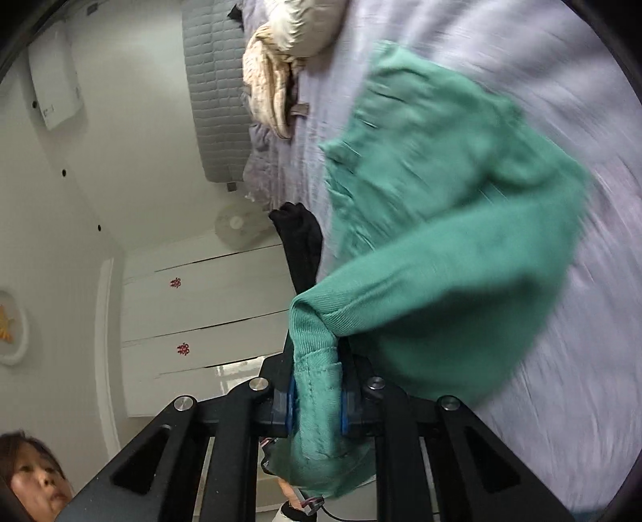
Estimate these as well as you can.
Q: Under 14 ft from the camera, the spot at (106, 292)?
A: yes
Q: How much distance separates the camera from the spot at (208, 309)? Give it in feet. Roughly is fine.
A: around 7 ft
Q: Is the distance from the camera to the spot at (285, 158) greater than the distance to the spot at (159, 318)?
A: no
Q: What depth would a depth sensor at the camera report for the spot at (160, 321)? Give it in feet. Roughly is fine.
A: around 7 ft
